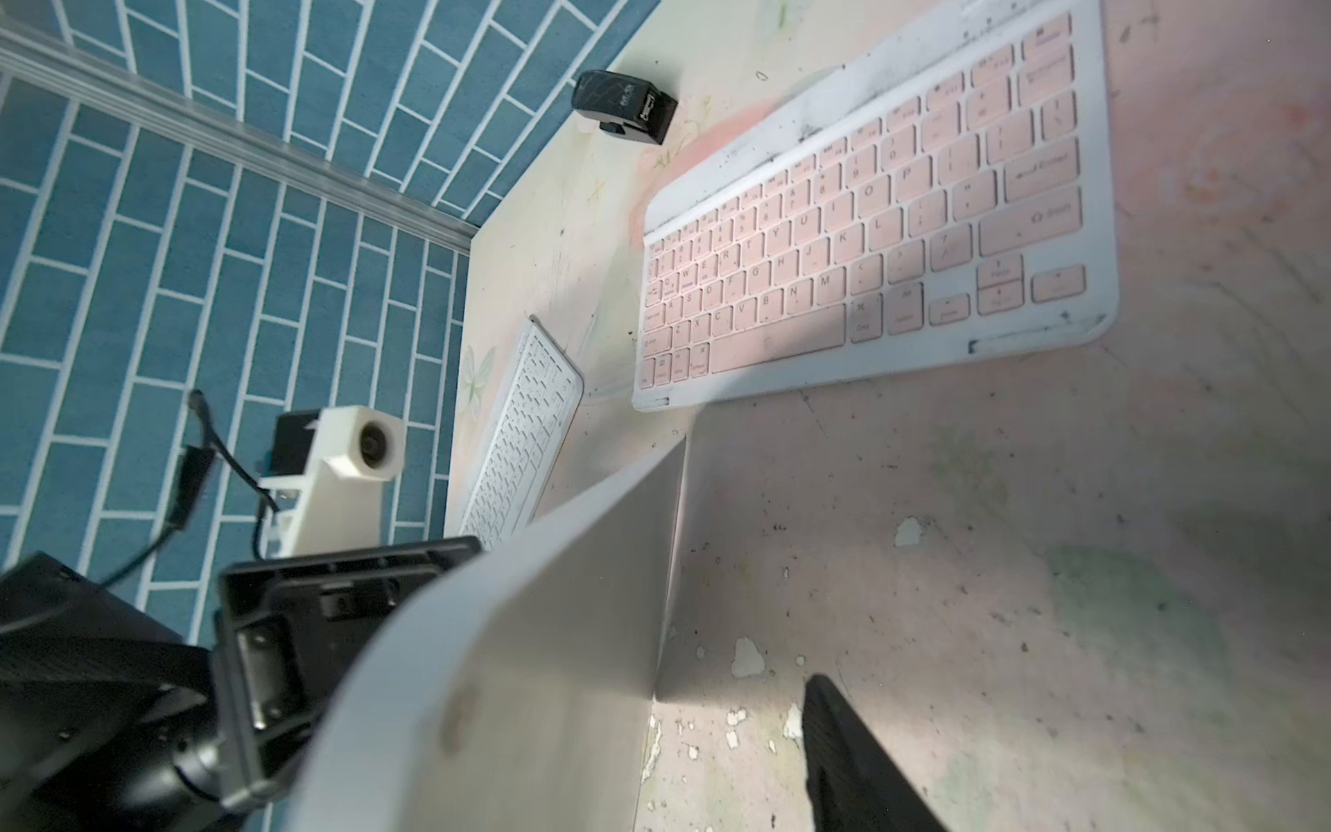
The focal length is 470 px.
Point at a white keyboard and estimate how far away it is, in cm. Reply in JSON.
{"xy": [894, 232], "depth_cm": 20.4}
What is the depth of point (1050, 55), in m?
0.170
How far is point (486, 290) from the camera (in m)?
0.592
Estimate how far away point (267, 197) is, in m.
0.556
